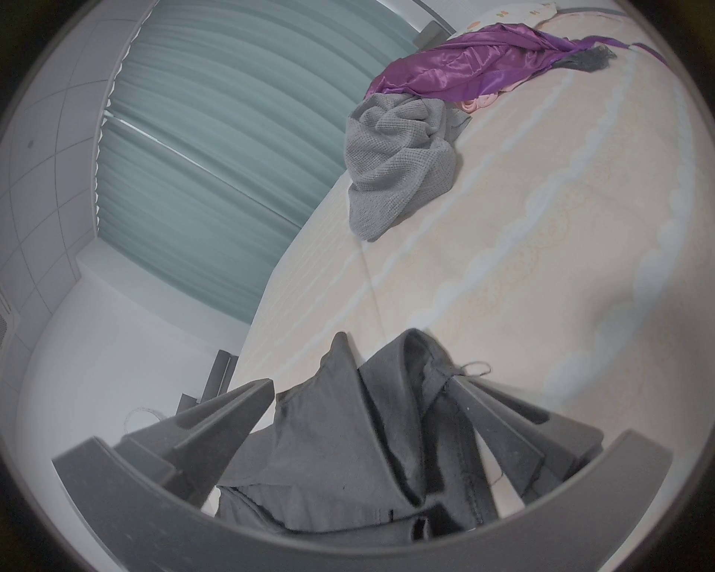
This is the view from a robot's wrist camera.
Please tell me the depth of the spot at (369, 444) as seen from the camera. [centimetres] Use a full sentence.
The spot at (369, 444) is at a depth of 9.8 cm.
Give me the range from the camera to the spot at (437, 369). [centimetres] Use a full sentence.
Looking through the camera, the spot at (437, 369) is about 9.2 cm away.
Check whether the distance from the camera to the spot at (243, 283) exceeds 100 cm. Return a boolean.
True
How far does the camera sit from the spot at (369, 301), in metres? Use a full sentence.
The spot at (369, 301) lies at roughly 0.186 m from the camera.
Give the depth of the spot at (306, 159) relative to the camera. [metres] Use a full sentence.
The spot at (306, 159) has a depth from the camera of 1.201 m.
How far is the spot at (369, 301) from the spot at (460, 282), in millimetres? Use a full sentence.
From the spot at (369, 301) to the spot at (460, 282) it is 92 mm.
